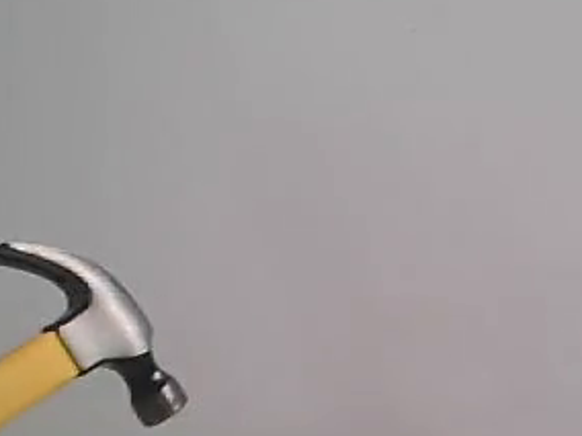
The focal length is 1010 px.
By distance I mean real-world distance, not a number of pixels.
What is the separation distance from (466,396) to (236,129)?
0.226 metres

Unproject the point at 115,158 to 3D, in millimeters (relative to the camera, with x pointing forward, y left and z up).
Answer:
(658, 111, 37)

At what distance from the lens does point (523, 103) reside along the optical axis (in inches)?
23.44

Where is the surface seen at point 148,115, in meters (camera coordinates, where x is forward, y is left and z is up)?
(0.647, 0.089, 0.064)

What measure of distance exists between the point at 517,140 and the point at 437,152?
4.9 cm

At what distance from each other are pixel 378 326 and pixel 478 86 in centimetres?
16.6

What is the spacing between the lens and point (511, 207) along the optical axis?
610 mm

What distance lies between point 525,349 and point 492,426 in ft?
0.193

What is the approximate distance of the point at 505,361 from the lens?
0.635 m

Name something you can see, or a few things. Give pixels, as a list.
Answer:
- raised hammer (66, 334)

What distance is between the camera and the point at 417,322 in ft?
2.101

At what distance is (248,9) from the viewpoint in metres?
0.619

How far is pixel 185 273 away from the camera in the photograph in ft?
2.184

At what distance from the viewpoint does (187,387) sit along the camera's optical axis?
2.248 ft

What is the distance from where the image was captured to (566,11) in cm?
57.8
